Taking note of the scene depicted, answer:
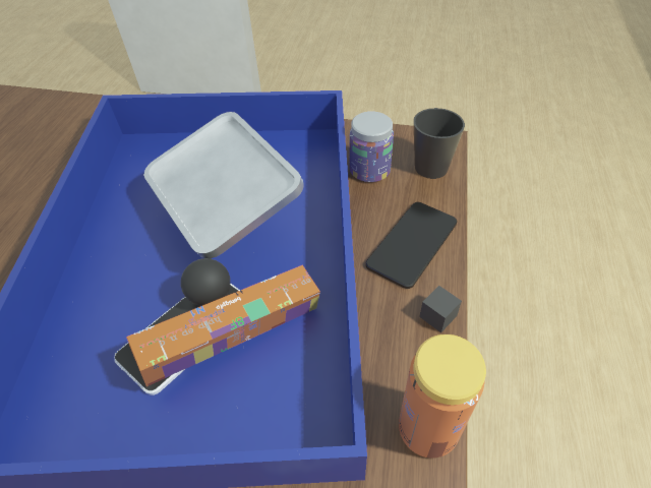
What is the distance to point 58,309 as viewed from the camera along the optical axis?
63.4 cm

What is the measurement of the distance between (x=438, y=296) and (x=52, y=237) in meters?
0.506

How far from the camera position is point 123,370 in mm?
567

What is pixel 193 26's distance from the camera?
6.654 ft

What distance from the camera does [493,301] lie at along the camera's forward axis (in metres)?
1.486

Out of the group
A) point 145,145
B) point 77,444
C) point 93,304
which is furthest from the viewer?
point 145,145

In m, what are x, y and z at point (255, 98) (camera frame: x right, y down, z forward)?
(-0.116, -0.247, 0.822)

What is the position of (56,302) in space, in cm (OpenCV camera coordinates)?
(-34.5, 7.5, 64.2)

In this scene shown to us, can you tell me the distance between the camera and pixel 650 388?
127.8cm

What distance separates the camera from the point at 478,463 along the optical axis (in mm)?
1177

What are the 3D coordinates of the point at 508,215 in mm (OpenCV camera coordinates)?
(672, -106, 1729)

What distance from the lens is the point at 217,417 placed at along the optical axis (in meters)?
0.532

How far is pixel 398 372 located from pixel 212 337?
0.216 m

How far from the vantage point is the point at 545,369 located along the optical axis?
132.9 cm

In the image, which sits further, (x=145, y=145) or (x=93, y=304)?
(x=145, y=145)

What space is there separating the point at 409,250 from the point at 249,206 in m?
0.227

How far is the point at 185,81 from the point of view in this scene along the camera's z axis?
2.240 metres

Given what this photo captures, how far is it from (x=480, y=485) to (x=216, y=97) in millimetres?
1052

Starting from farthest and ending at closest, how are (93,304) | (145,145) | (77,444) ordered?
(145,145)
(93,304)
(77,444)

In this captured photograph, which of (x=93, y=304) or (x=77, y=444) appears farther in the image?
(x=93, y=304)

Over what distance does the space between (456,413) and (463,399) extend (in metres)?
0.022

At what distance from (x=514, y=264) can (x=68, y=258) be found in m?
1.330
